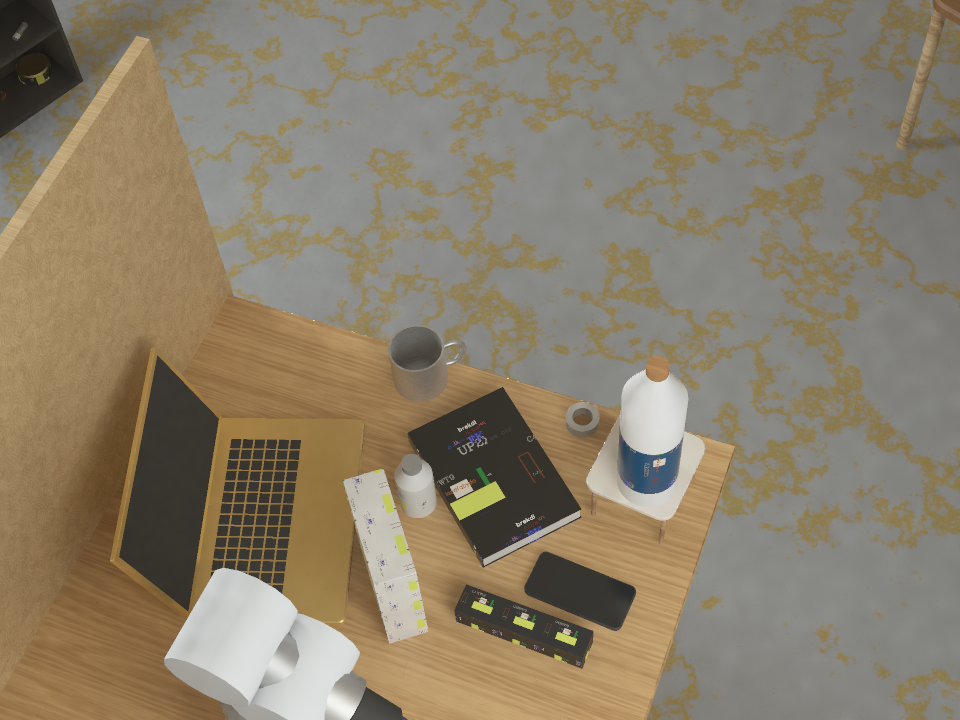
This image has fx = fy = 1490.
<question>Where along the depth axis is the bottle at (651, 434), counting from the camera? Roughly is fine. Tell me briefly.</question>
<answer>Around 6 ft.</answer>
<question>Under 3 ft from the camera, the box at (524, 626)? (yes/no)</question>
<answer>No.</answer>
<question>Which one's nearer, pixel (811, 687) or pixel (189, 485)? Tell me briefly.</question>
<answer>Pixel (189, 485), I think.</answer>
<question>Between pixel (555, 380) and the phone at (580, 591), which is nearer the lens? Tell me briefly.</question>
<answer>I'd say the phone at (580, 591).</answer>
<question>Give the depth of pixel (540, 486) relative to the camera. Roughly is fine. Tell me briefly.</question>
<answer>It's roughly 7 ft from the lens.</answer>
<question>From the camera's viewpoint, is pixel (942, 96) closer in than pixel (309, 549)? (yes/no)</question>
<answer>No.</answer>
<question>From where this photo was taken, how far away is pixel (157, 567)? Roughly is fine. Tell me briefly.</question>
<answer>Around 7 ft.</answer>
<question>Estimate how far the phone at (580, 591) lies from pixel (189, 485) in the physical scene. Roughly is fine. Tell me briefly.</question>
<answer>2 ft or so.</answer>
